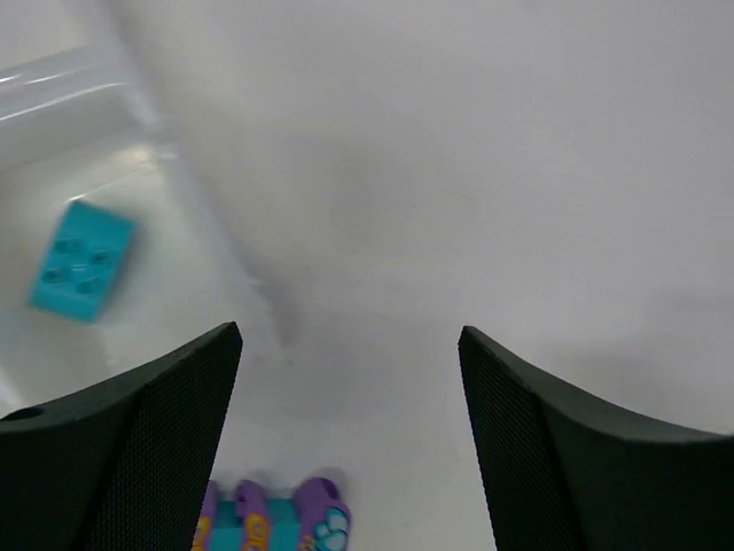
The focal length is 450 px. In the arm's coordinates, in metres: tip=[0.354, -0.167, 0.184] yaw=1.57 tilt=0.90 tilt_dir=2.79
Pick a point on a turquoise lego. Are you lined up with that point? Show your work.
Turquoise lego: at (85, 255)
Spot straight below the gripper: (257, 290)
Error right in the picture ≈ -0.098 m
Error up in the picture ≈ 0.024 m
Picture right, in the arm's axes = (cos(yaw), sin(yaw)) = (cos(1.57), sin(1.57)) = (0.001, 1.000)
Picture up, in the arm's axes = (-sin(yaw), cos(yaw)) = (-1.000, 0.001)
Move = error right · picture right + error up · picture up = -0.098 · (0.001, 1.000) + 0.024 · (-1.000, 0.001) = (-0.024, -0.098) m
Target = tip + move = (0.354, -0.167) + (-0.024, -0.098) = (0.330, -0.265) m
Distance to move = √((-0.024)² + (-0.098)²) = 0.101 m
Lined up (within 0.02 m)? 0.101 ≥ 0.02, so no
